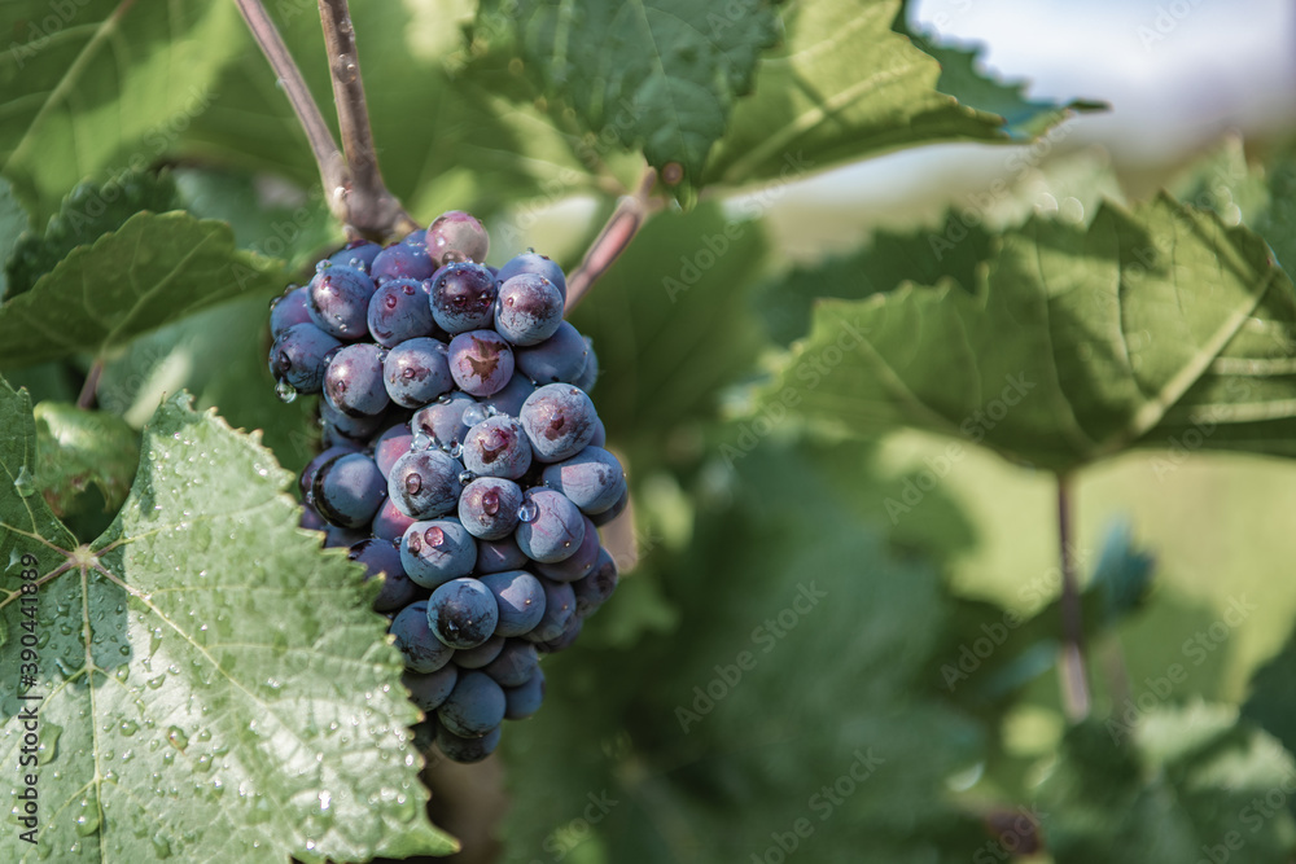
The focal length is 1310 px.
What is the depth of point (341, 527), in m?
0.273
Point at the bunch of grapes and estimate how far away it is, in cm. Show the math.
Position in the image: (456, 460)
Opposite edges: (406, 238), (515, 716)
Span in pixels = sqrt((515 - 406)**2 + (716 - 238)**2) = 490 px
True span ~ 10.0 cm
Distance = focal length * true span / span in pixels = 1310 * 10.0 / 490 = 26.7 cm
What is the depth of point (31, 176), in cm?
36.2
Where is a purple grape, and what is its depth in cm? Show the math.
Position in the image: (589, 479)
Opposite edges: (541, 474), (625, 485)
Span in pixels = sqrt((625 - 541)**2 + (485 - 474)**2) = 85 px
True span ~ 1.7 cm
Distance = focal length * true span / span in pixels = 1310 * 1.7 / 85 = 26.2 cm
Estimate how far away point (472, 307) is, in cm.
26.7
